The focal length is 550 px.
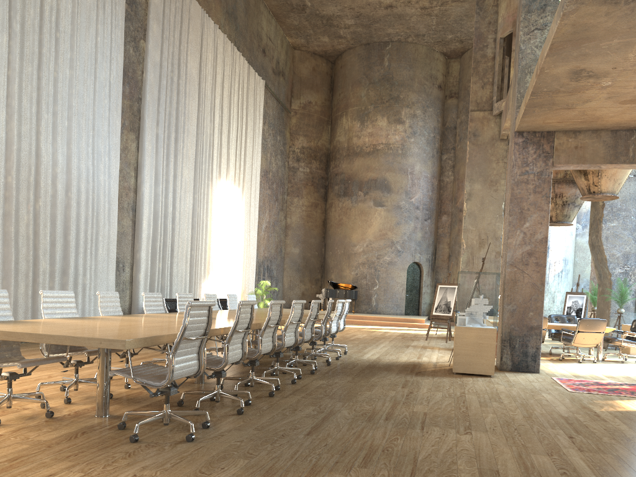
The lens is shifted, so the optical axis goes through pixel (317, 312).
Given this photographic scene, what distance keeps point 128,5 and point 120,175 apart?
3.68 metres

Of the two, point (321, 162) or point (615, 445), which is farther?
point (321, 162)

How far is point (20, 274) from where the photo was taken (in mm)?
9068

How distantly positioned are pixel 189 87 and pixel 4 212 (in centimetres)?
729

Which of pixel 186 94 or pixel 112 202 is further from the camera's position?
pixel 186 94

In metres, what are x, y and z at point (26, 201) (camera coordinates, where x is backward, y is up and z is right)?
(-9.14, 1.85, -4.88)

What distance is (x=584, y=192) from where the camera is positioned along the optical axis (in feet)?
42.0

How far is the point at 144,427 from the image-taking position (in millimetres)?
4292

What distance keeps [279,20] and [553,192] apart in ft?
40.5

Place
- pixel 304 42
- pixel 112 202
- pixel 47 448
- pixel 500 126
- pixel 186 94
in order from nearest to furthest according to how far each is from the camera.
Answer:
pixel 47 448 < pixel 112 202 < pixel 186 94 < pixel 500 126 < pixel 304 42

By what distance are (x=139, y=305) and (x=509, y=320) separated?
816 cm

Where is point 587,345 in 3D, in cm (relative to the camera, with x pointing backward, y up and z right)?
(-1073, -64, 529)

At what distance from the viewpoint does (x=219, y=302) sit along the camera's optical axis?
15.1 meters

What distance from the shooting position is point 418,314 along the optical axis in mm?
23507

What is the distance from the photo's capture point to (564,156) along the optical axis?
858cm

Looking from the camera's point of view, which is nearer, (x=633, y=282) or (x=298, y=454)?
(x=298, y=454)

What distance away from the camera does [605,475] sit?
3.65 metres

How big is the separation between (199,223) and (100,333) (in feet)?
38.7

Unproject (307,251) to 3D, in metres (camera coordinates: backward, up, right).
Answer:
(-24.31, 2.72, -0.48)

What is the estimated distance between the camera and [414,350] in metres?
11.5

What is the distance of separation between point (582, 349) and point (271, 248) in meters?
12.5

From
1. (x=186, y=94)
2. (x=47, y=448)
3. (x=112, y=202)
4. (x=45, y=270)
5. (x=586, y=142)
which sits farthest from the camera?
(x=186, y=94)

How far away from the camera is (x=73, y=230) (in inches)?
406
